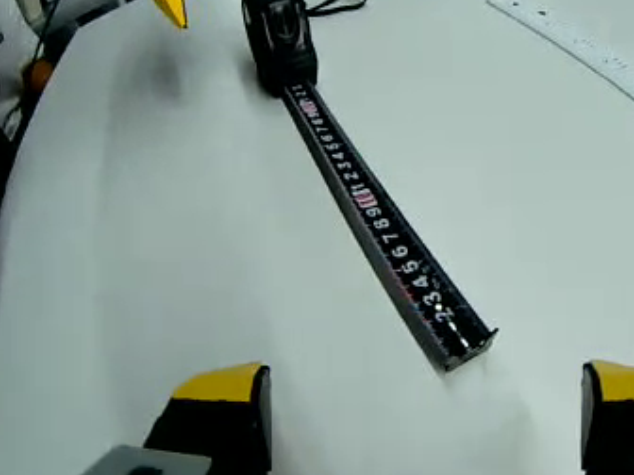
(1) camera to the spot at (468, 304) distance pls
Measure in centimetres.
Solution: The spot at (468, 304) sits about 16.6 centimetres away.
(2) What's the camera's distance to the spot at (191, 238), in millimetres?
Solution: Estimated at 238 millimetres.
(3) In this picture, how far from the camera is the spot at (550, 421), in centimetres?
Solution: I'd say 13.9 centimetres.
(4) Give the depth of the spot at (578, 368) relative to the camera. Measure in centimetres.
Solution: The depth is 14.7 centimetres.
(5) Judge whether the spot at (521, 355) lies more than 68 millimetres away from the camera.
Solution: Yes
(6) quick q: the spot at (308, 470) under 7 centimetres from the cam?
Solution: No
